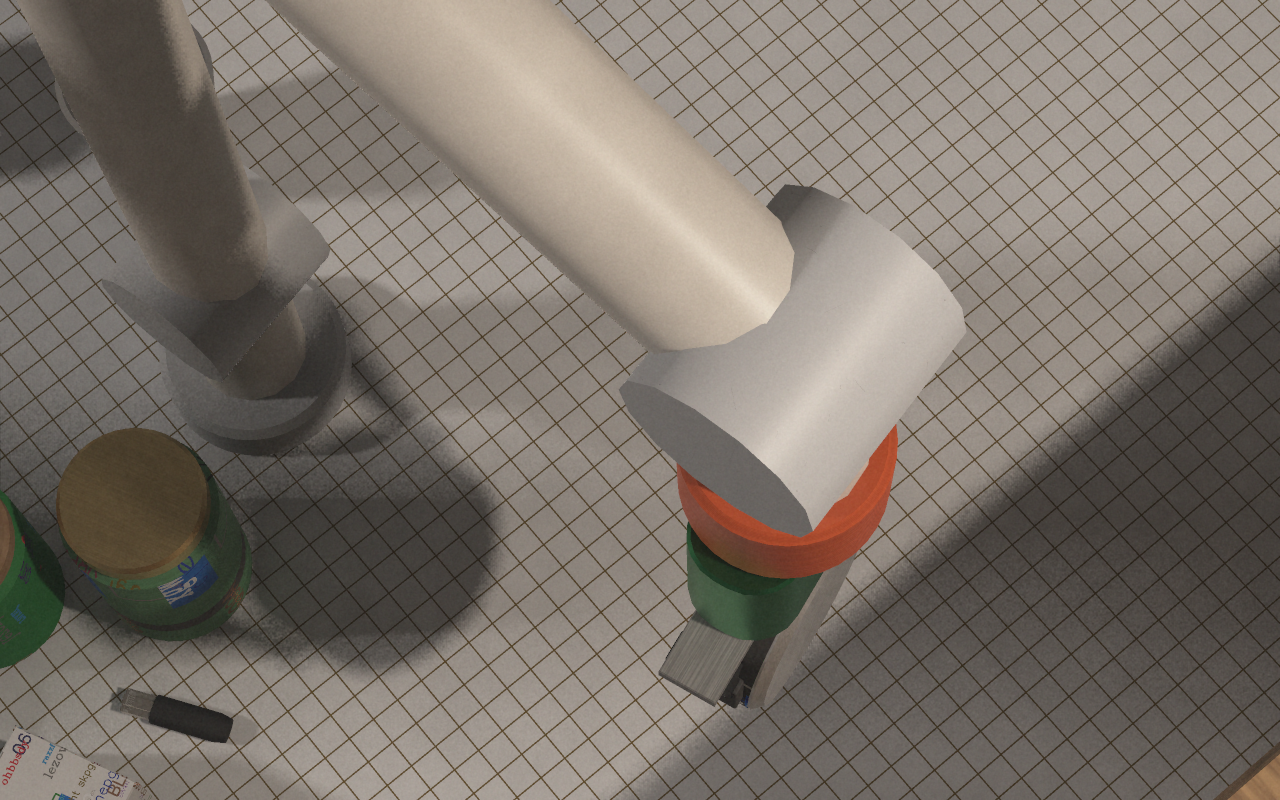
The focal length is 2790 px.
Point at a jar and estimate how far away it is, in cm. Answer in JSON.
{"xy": [154, 534], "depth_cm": 124.3}
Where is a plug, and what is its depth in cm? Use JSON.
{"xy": [177, 715], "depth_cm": 134.4}
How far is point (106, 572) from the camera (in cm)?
124.4
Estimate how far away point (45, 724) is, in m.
1.355
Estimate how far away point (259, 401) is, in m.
1.366
